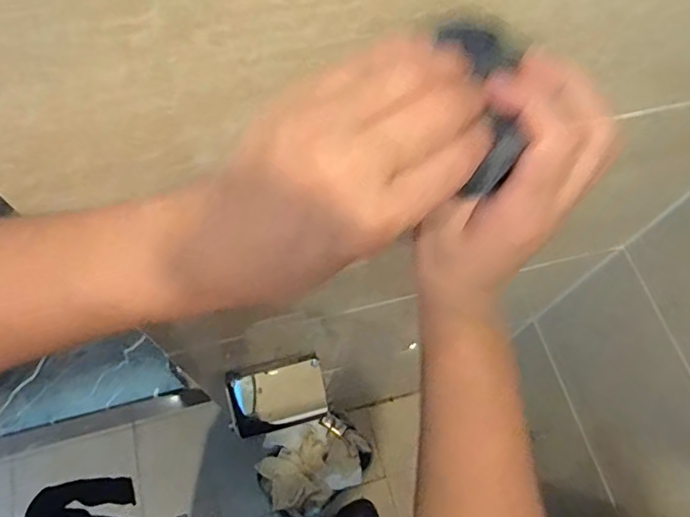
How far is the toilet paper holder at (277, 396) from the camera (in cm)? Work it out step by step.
Endpoints: (228, 406), (325, 384)
Actual span ≈ 13.6 cm
Span in the image = sqrt((325 - 228)^2 + (406 - 384)^2) = 99 px
Focal length ≈ 520 px
Depth = focal length * actual span / span in the image = 520 * 13.6 / 99 = 71.4 cm
